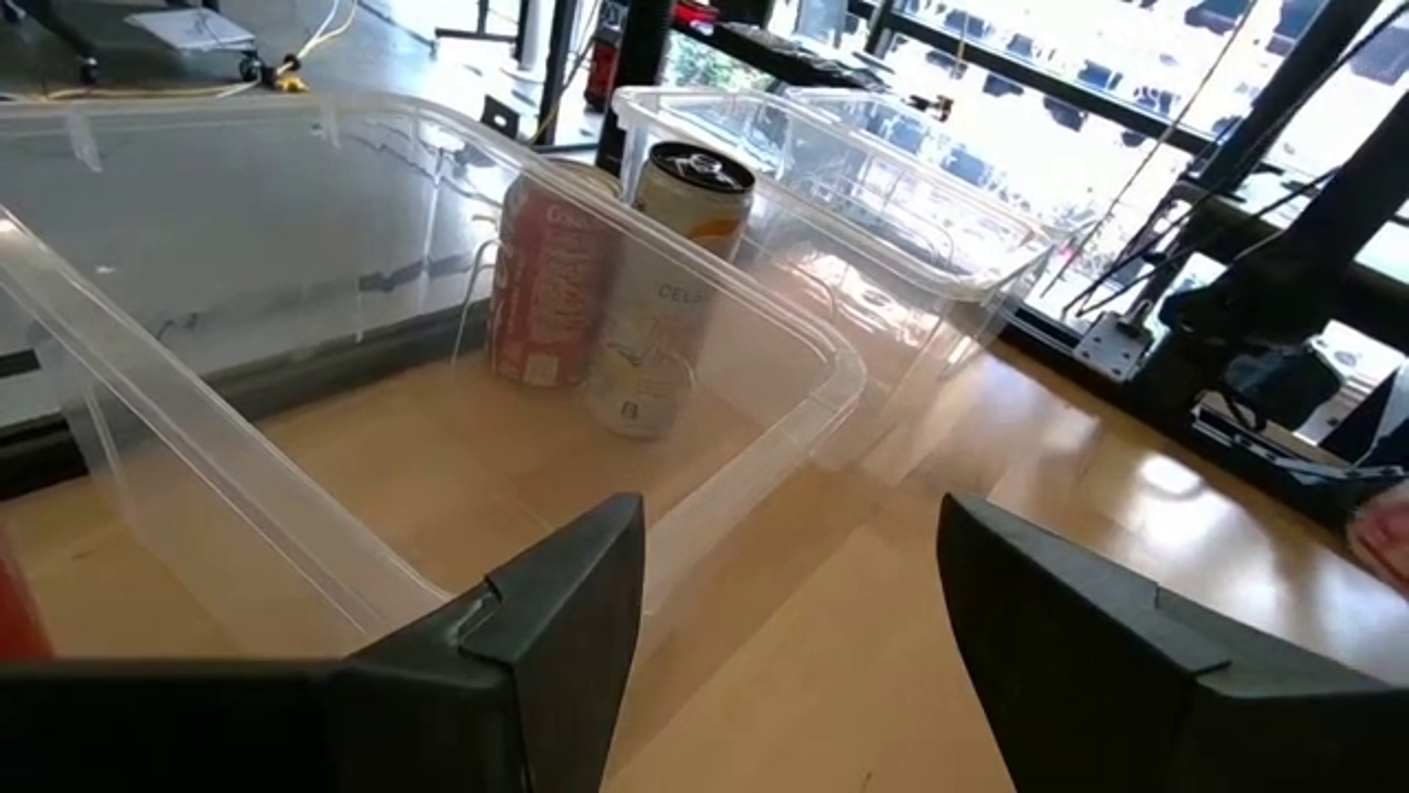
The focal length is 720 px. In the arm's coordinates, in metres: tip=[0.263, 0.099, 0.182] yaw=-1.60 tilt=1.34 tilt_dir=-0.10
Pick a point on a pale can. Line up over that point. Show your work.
Pale can: at (661, 287)
Spot straight below the gripper: below the picture
Gap right in the picture ~ -0.015 m
Gap up in the picture ~ 0.212 m
Picture right, in the arm's axes = (cos(yaw), sin(yaw)) = (cos(-1.60), sin(-1.60)) = (-0.029, -1.000)
Picture up, in the arm's axes = (-sin(yaw), cos(yaw)) = (1.000, -0.029)
Move = gap right * picture right + gap up * picture up = -0.015 * (-0.029, -1.000) + 0.212 * (1.000, -0.029) = (0.212, 0.009) m
New position = tip + move = (0.263, 0.099) + (0.212, 0.009) = (0.475, 0.108) m
Length of the move = sqrt(0.212**2 + 0.009**2) = 0.212 m
Lined up already (within 0.02 m)? 0.212 >= 0.02, so no
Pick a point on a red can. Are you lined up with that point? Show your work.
Red can: at (551, 276)
Spot straight below the gripper: below the picture
Gap right in the picture ~ -0.068 m
Gap up in the picture ~ 0.261 m
Picture right, in the arm's axes = (cos(yaw), sin(yaw)) = (cos(-1.60), sin(-1.60)) = (-0.029, -1.000)
Picture up, in the arm's axes = (-sin(yaw), cos(yaw)) = (1.000, -0.029)
Move = gap right * picture right + gap up * picture up = -0.068 * (-0.029, -1.000) + 0.261 * (1.000, -0.029) = (0.263, 0.060) m
New position = tip + move = (0.263, 0.099) + (0.263, 0.060) = (0.526, 0.159) m
Length of the move = sqrt(0.263**2 + 0.060**2) = 0.270 m
Lined up (within 0.02 m)? 0.270 >= 0.02, so no
